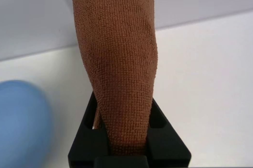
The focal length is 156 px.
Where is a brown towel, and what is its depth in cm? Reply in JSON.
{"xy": [118, 70], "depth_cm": 7.5}
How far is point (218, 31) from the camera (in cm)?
30.7
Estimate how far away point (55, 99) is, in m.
0.320
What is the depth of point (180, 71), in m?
0.294
